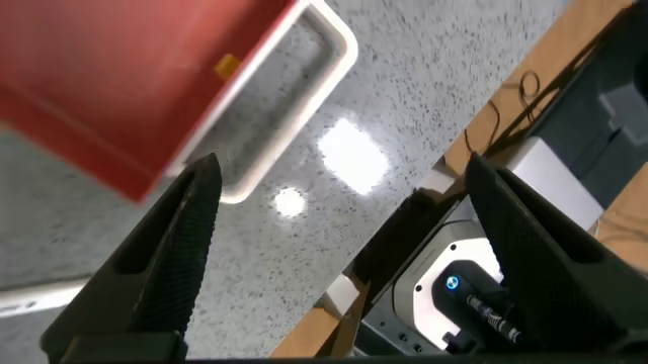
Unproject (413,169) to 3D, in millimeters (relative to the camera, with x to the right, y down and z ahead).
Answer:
(86, -10, 295)

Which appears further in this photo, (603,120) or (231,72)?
(603,120)

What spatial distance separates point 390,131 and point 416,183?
0.182 feet

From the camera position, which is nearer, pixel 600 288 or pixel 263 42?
pixel 600 288

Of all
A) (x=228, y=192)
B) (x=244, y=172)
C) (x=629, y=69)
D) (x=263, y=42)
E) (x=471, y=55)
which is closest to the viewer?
(x=263, y=42)

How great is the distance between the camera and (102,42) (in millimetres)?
214

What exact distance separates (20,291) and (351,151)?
10.30 inches

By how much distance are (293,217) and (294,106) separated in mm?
91

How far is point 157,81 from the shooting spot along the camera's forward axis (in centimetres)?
22.7

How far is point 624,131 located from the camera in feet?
1.220

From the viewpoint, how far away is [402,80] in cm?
27.4

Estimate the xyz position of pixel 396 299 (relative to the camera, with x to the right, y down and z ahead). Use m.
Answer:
(0.090, 0.136, 0.372)

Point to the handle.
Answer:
(334, 46)

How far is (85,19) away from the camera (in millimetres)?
209

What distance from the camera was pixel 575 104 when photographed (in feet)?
1.176

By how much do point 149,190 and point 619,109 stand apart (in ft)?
1.573

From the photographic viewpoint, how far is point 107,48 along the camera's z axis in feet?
0.708

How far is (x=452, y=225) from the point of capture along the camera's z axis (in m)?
0.372
